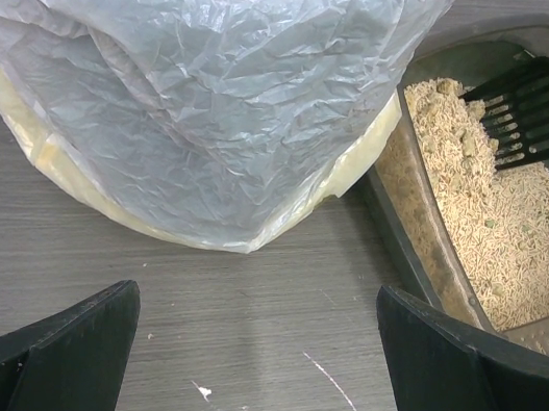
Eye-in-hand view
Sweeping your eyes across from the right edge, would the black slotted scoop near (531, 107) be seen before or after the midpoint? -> Before
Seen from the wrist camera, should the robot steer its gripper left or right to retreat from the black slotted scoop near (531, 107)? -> Left
